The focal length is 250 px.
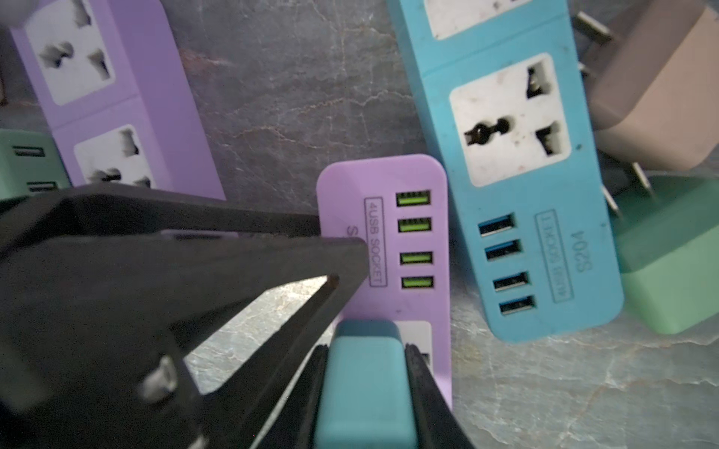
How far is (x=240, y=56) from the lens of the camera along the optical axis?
125 mm

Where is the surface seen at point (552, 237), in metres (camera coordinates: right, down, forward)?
(0.069, 0.007, 0.092)

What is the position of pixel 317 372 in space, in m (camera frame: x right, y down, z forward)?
(-0.014, 0.046, 0.079)

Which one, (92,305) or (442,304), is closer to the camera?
(92,305)

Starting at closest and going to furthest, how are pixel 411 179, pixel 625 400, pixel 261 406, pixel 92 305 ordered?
pixel 92 305 < pixel 261 406 < pixel 411 179 < pixel 625 400

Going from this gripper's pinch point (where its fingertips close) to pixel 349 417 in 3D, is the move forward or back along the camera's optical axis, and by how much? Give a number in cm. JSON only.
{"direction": "back", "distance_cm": 3.0}

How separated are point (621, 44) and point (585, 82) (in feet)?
0.041

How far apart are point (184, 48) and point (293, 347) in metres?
0.146

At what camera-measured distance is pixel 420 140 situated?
12.1 cm

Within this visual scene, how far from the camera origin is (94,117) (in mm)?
107

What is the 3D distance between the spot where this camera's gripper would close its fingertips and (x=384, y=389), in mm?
25

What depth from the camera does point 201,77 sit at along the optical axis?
0.425ft

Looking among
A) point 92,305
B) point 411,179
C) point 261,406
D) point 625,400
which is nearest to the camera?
point 92,305

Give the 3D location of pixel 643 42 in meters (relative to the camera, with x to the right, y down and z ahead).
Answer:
(0.092, -0.053, 0.082)

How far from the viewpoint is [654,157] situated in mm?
91

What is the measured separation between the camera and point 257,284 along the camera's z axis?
6.1 cm

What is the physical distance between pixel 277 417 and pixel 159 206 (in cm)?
7.0

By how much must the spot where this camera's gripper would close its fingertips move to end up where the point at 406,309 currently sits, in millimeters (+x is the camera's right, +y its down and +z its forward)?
(19, -15, 7)

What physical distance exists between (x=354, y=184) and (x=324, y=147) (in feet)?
0.136

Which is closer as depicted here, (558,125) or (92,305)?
(92,305)

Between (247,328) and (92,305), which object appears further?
(247,328)

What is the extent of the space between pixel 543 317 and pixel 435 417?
64 mm

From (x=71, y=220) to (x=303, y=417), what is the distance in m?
0.081

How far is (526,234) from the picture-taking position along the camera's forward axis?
93 millimetres

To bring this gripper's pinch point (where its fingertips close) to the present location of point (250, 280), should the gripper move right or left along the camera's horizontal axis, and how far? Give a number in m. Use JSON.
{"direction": "left", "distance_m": 0.026}

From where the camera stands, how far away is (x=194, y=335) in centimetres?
9.9

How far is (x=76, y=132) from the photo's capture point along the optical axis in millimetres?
109
